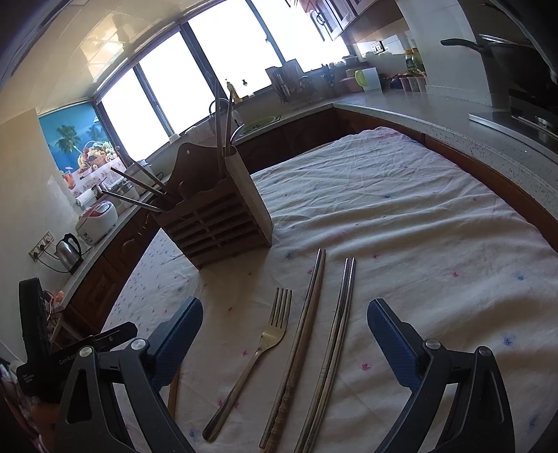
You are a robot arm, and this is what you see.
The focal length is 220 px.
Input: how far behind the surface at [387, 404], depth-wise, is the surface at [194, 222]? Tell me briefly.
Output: By about 18.4cm.
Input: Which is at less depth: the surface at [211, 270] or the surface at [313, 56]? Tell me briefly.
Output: The surface at [211, 270].
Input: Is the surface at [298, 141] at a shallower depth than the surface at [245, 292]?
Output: no
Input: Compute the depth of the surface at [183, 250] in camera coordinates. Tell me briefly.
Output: It's roughly 32.1cm from the lens.
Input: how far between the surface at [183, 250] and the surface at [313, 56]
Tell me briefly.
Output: Around 202.3cm, point to point.
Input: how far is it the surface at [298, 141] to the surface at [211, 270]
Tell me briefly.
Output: Best guess: 116.1cm.
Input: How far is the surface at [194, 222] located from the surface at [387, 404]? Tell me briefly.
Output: About 30.6cm apart.
